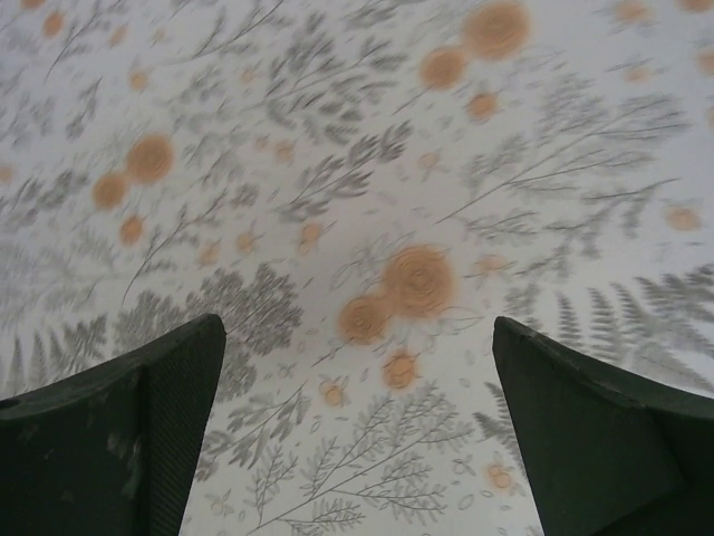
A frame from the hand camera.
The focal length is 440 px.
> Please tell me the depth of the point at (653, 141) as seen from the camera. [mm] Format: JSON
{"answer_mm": 254}
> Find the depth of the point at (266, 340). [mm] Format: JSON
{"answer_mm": 291}
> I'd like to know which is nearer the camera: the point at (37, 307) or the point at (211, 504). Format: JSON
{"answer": "point at (211, 504)"}
